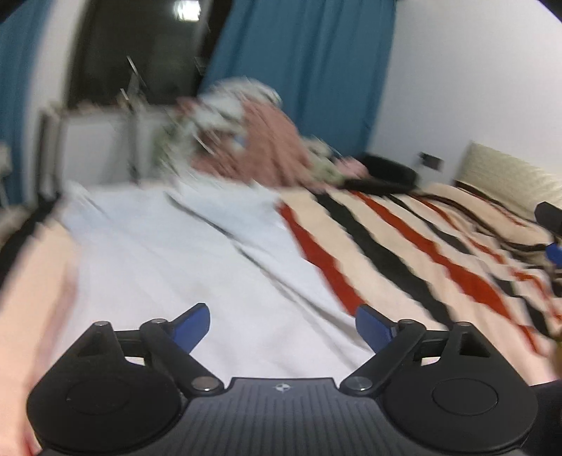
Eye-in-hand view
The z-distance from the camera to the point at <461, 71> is 115.0 cm.
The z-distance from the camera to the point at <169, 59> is 133.4 cm.
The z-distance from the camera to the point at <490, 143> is 110.7 cm.
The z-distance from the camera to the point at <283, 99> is 165.5 cm.
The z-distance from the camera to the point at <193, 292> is 35.6 cm.
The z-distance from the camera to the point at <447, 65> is 123.0 cm.
